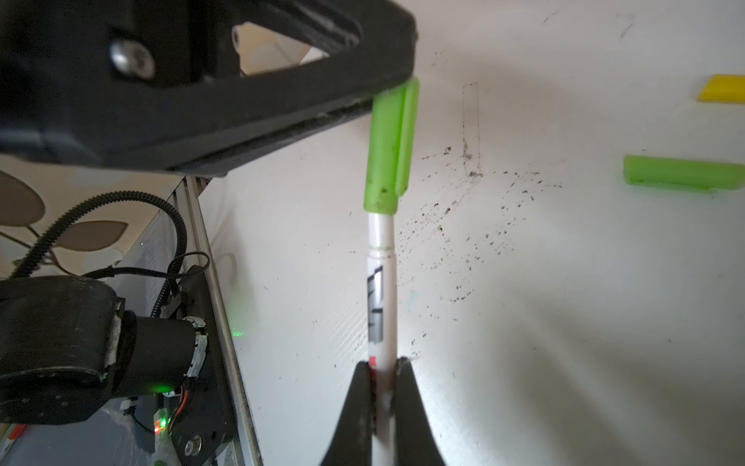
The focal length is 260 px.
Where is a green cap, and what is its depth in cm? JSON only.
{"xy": [394, 104], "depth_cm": 7.6}
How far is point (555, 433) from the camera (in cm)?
12.7
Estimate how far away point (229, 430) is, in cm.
21.8
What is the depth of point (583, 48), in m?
0.184
